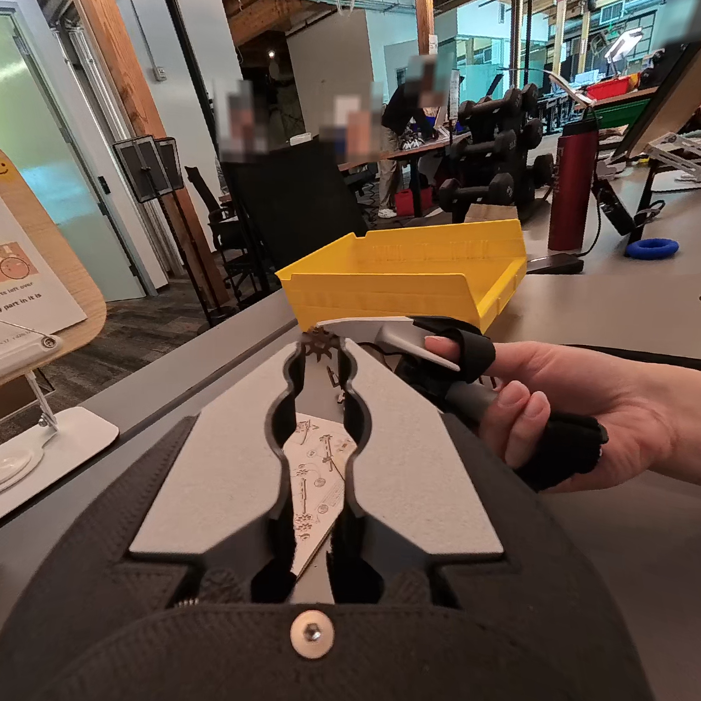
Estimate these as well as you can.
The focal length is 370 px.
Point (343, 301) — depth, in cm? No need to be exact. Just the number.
51
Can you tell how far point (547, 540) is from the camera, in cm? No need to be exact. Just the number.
7
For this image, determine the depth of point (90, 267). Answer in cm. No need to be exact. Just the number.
410
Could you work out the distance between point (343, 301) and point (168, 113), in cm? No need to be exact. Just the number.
533
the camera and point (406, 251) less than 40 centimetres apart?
nope
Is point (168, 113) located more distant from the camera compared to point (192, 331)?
yep
